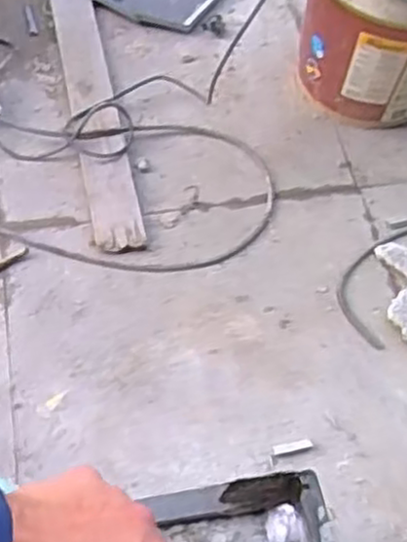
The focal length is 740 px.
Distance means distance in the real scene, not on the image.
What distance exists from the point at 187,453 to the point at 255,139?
0.59m

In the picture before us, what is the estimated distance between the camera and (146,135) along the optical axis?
1316 mm

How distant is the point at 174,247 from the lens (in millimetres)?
1210

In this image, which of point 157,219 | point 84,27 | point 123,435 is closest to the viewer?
point 123,435

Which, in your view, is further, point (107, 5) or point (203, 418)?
point (107, 5)

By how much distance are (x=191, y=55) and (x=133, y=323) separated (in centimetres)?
58.0

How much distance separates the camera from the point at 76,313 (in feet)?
3.71

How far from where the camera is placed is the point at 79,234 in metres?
1.20

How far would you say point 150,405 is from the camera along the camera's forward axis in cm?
107.8

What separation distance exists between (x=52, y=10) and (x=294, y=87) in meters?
0.51

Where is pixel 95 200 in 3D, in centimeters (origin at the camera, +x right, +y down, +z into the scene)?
(-18.4, -12.0, 123.6)

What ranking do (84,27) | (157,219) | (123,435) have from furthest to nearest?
(84,27) > (157,219) > (123,435)

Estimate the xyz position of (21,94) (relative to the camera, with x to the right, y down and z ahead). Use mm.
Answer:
(-343, -332, 1352)

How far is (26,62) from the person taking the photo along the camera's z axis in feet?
4.54

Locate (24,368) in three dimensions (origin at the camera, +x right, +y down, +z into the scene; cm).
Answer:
(-26.6, 14.4, 108.1)

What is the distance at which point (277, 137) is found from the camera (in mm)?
1345

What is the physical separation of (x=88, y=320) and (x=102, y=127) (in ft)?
1.26

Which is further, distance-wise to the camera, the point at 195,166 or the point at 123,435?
the point at 195,166

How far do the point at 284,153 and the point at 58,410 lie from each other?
0.59 meters

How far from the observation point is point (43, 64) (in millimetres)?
1382

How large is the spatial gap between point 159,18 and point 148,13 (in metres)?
0.03

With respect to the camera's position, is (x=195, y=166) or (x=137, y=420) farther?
(x=195, y=166)

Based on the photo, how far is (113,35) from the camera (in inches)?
55.80
